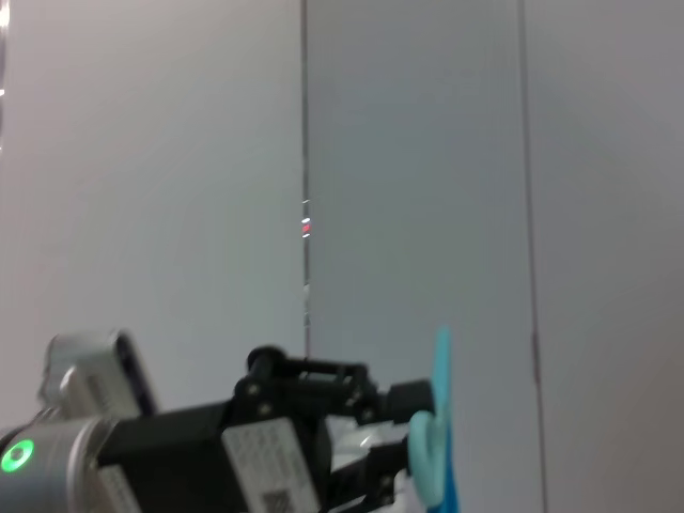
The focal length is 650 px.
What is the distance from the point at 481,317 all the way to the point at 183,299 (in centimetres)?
39.0

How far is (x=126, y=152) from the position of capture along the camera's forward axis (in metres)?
0.82

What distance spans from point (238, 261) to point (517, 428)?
1.427ft

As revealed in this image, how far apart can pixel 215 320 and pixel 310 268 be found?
0.16m

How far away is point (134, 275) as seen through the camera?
81.3 centimetres

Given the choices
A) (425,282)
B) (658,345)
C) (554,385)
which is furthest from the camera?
(425,282)

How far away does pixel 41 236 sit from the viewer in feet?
2.49

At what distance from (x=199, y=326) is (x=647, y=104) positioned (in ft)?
1.92

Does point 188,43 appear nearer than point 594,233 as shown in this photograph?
No

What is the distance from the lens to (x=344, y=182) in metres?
0.90

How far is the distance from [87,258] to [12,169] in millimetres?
129

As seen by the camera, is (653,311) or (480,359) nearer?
(653,311)

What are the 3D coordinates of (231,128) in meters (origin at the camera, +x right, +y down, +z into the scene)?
(-0.163, -0.179, 0.900)

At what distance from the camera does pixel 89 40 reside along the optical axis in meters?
0.80

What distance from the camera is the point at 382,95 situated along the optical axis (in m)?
0.84

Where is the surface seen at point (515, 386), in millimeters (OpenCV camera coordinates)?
(166, 128, 648)

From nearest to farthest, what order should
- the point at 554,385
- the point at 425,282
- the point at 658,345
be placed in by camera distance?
the point at 658,345 → the point at 554,385 → the point at 425,282

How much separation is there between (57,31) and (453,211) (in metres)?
0.52

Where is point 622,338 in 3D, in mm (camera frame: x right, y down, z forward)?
(234, 69, 559)

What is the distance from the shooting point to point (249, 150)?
91.3 cm

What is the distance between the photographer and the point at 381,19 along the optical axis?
0.84 meters

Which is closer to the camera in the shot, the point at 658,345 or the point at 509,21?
the point at 658,345

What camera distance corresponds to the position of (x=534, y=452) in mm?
628
